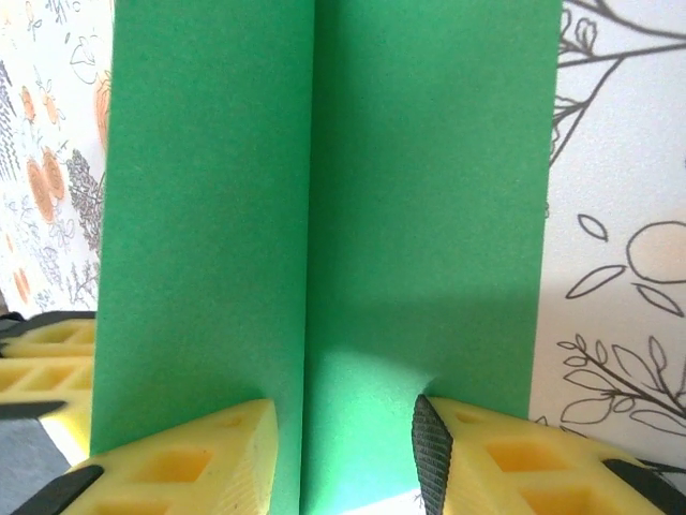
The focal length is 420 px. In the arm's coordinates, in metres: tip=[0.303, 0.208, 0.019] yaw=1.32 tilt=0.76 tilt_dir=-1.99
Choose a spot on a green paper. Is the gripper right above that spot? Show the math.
Green paper: at (434, 90)
Going straight down, the gripper lands at: (376, 398)
Gap right in the image ~ 0.013 m
Gap up in the image ~ 0.067 m
Image right, in the arm's axes = (cos(yaw), sin(yaw)) = (cos(1.32), sin(1.32)) = (0.248, 0.969)
Image up, in the arm's axes = (-sin(yaw), cos(yaw)) = (-0.969, 0.248)
Move = gap right * image right + gap up * image up = 0.013 * (0.248, 0.969) + 0.067 * (-0.969, 0.248) = (-0.062, 0.029) m
Goal = tip + move = (0.303, 0.208) + (-0.062, 0.029) = (0.241, 0.237) m
Distance to move = sqrt((-0.062)**2 + 0.029**2) = 0.068 m
Lined up (within 0.02 m)? 0.068 >= 0.02, so no
